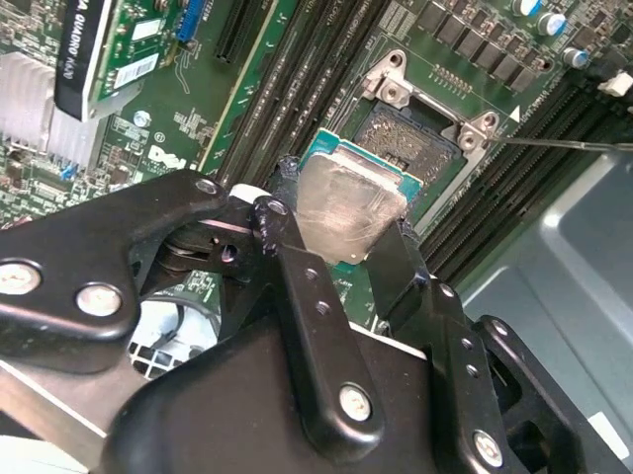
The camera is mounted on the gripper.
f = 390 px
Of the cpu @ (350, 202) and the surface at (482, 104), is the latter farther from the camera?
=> yes
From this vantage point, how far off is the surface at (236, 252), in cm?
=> 10.7 centimetres or so.
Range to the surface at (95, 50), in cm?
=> About 11.1 centimetres from the camera.
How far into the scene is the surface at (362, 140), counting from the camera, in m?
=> Approximately 0.193 metres.
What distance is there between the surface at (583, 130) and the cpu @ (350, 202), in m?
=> About 0.134 metres apart.
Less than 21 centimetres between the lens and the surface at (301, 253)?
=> yes
